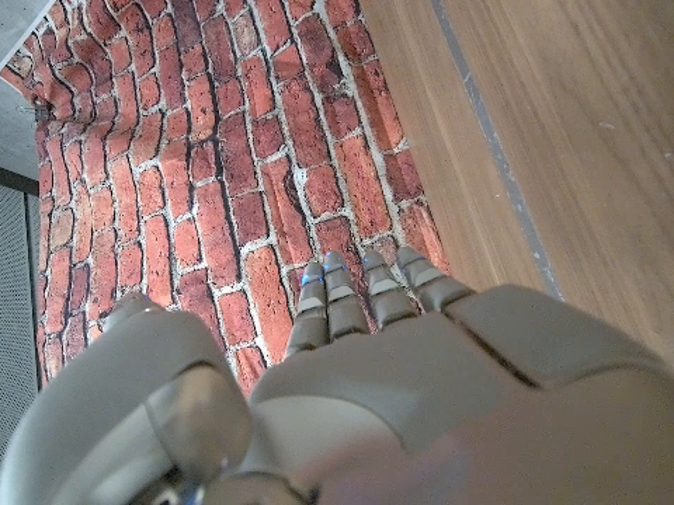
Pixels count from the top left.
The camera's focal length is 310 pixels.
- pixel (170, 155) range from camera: 62 cm
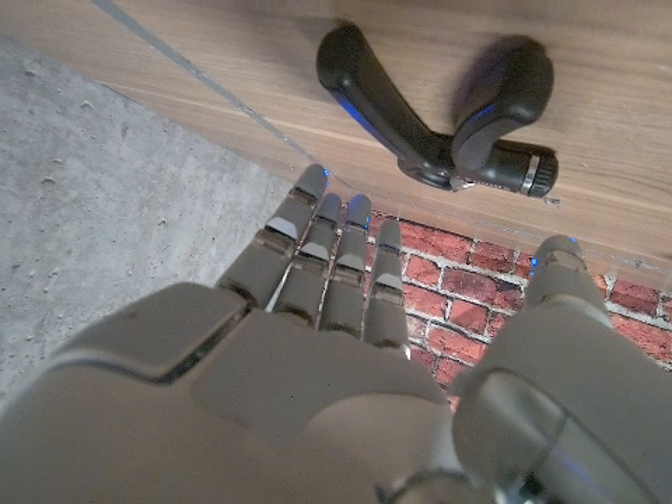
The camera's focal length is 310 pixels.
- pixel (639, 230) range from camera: 24 cm
